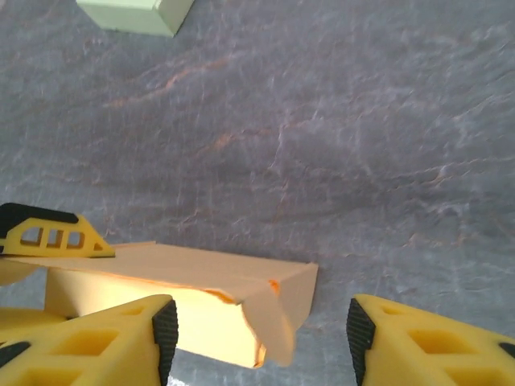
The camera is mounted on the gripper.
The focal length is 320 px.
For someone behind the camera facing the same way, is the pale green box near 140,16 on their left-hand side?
yes
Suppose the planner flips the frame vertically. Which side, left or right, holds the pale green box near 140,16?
left
